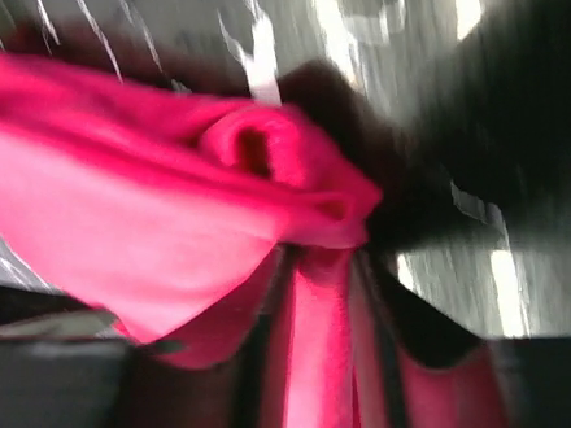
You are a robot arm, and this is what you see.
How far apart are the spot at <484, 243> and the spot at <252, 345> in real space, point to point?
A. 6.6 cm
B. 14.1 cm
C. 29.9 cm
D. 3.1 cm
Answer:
A
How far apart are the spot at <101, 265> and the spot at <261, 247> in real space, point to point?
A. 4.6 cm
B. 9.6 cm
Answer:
B
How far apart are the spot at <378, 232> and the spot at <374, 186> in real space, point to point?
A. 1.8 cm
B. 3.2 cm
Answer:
A
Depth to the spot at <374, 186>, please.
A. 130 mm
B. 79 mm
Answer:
A
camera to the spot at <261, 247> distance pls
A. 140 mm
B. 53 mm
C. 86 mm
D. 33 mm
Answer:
A
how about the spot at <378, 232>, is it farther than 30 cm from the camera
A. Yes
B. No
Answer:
B
